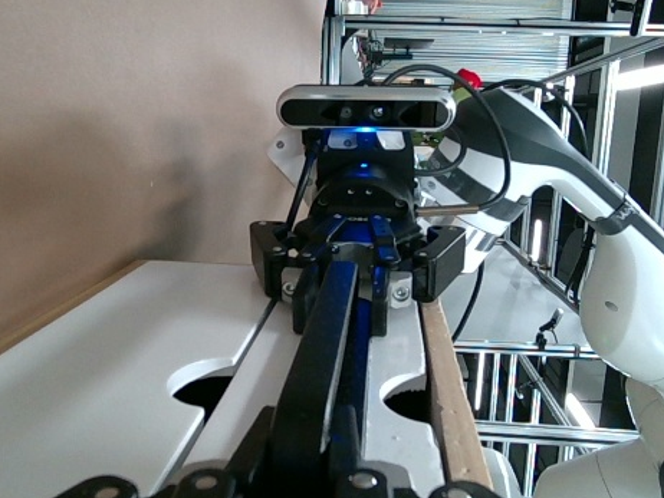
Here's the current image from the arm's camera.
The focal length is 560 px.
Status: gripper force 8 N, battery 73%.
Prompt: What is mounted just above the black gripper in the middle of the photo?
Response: A silver camera-like bar

Prompt: Could you estimate how far point (114,350) is from the camera (mm)? Digits only.
Response: 246

Prompt: I need to know: is point (223,253) nearer the camera than point (88,147) is? True or false?
Response: false

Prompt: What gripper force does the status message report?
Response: 8 N

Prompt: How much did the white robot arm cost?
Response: The photo can't show what the arm cost.

Prompt: Compute the depth of the point located at (325,336) in camera coordinates. Use mm. Digits only.
Response: 178

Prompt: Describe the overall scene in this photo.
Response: A black robot gripper faces the camera, with a white and grey robot arm to the right. White panels with rounded cut-outs and a strip of wood lie around and below it. Metal framing and bright lights are visible in the background on the right, and a plain beige wall is on the left.

